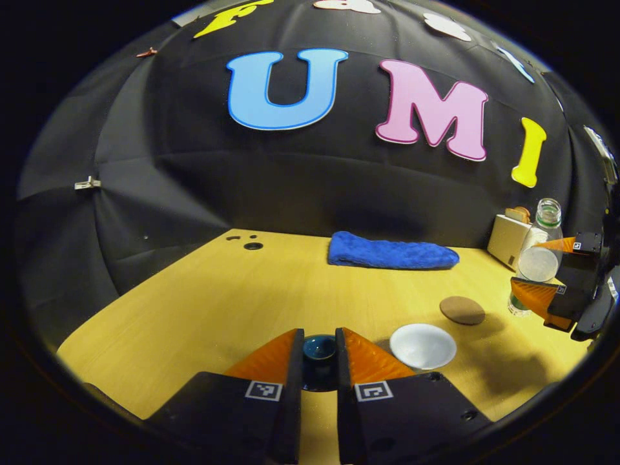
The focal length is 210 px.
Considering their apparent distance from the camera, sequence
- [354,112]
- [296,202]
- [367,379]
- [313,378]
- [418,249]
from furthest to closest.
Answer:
1. [296,202]
2. [418,249]
3. [354,112]
4. [313,378]
5. [367,379]

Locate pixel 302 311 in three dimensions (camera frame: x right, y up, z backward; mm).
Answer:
(-12, -139, -298)

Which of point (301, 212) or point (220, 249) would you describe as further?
point (301, 212)

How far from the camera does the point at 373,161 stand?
19.36 inches

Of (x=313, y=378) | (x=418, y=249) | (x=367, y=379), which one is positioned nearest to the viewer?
(x=367, y=379)

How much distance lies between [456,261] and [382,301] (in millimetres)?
263

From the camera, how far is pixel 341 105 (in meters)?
0.43

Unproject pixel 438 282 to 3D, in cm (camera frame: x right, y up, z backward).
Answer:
(28.1, -12.3, -37.8)

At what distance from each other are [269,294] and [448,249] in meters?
0.46

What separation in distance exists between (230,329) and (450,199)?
2.072 feet

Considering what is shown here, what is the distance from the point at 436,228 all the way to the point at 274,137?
1.827ft

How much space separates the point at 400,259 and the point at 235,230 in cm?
52.5

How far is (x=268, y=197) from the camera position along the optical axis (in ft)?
1.94

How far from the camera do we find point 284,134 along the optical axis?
48.5 cm

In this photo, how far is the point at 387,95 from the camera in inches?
15.56

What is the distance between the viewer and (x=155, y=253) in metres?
0.57

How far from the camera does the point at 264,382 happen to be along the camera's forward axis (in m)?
0.07

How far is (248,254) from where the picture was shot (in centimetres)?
51.0

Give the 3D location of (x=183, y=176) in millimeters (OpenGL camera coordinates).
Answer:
(-414, 209, -561)

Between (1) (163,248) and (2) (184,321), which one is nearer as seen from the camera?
(2) (184,321)

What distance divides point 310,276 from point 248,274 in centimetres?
13.0

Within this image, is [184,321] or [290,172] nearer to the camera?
[184,321]

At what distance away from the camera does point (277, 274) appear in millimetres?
416
